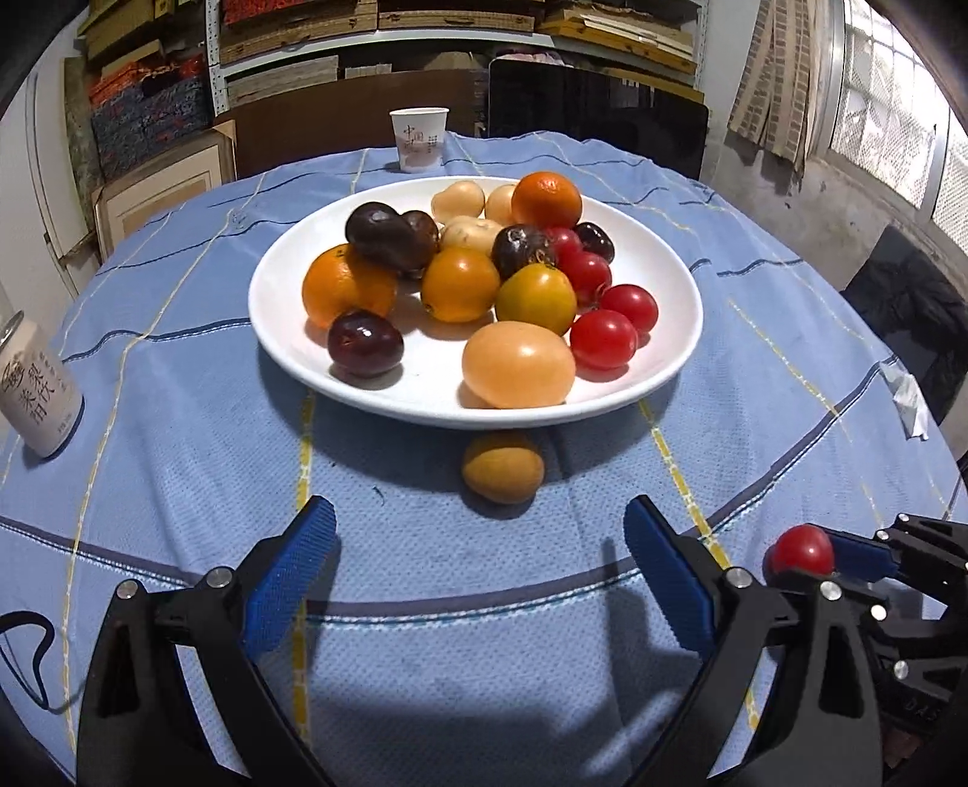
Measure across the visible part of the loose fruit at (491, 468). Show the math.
Physical span ≈ 2.8 cm
Edge pixels: (461, 468), (544, 468)
Span in the image = 544 - 461 = 83 px
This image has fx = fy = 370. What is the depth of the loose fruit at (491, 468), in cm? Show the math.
Distance = focal length · physical span / span in the image = 370 · 2.8 / 83 = 12.5 cm
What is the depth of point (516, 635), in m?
0.104
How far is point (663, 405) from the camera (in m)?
0.169
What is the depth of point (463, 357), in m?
0.139
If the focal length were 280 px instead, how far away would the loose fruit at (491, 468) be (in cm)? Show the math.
Distance = focal length · physical span / span in the image = 280 · 2.8 / 83 = 9.4 cm
